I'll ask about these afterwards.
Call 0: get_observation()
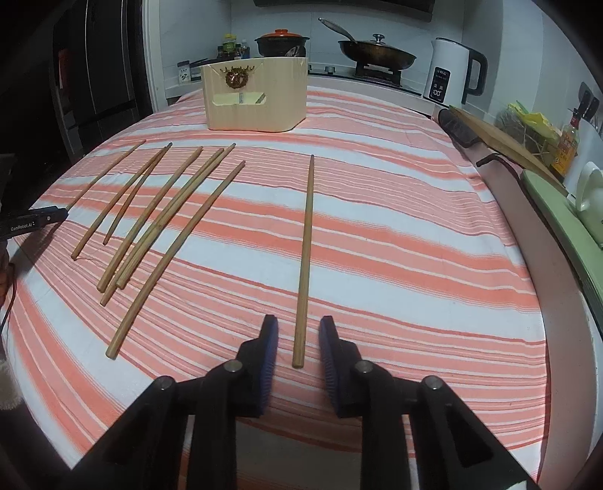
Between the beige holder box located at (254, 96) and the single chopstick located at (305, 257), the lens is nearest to the single chopstick.
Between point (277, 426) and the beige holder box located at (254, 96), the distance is 38.0 cm.
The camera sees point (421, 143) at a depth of 31.4 cm.
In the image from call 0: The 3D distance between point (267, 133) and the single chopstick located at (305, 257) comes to 25.7 cm.
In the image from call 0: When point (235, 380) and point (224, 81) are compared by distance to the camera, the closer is point (235, 380).
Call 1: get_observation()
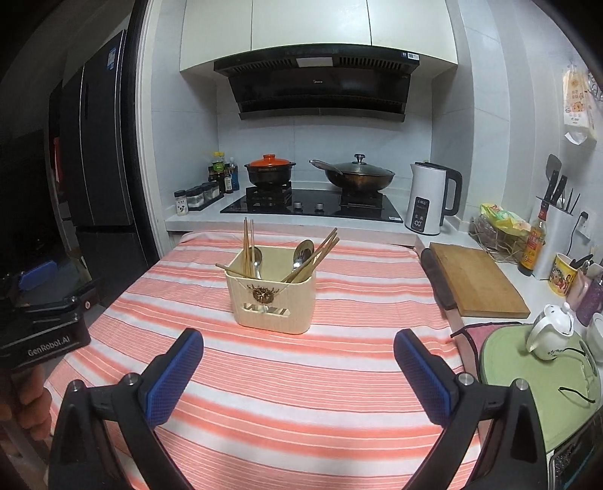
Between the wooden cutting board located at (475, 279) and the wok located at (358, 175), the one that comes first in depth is the wooden cutting board.
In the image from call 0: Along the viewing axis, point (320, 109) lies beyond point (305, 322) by 29.1 cm.
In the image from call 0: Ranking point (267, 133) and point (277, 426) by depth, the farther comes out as point (267, 133).
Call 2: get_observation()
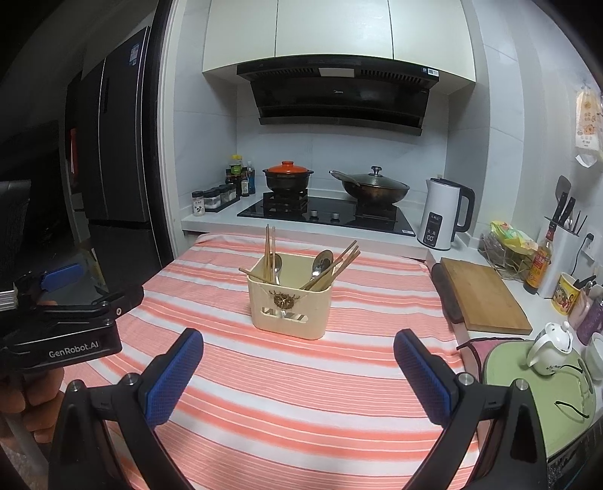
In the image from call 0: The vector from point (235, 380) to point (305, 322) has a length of 6.5 cm.
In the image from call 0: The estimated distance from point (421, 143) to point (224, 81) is 33.4 cm.
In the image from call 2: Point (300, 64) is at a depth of 71.5 cm.
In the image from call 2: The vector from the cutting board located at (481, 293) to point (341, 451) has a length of 49.7 cm.
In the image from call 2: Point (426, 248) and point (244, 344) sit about 67.6 cm from each other.
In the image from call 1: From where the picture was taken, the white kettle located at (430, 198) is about 65.8 cm away.
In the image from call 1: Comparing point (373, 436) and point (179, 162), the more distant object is point (179, 162).
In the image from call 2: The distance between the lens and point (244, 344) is 43.8 cm.
